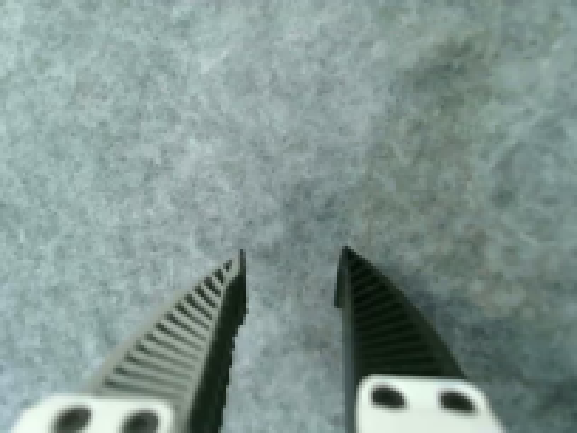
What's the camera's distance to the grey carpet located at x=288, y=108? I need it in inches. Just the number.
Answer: 5.2
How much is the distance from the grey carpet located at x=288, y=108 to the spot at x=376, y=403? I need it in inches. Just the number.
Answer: 3.6
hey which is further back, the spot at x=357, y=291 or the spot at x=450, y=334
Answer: spot at x=450, y=334
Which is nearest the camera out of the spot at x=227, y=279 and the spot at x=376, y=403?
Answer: spot at x=376, y=403
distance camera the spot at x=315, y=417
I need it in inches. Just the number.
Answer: 5.4
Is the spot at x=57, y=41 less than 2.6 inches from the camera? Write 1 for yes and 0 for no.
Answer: 0
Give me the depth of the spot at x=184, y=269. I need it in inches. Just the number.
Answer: 5.6
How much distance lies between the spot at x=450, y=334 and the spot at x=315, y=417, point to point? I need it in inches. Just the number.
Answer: 2.1
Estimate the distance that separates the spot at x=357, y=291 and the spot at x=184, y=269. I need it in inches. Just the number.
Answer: 2.5
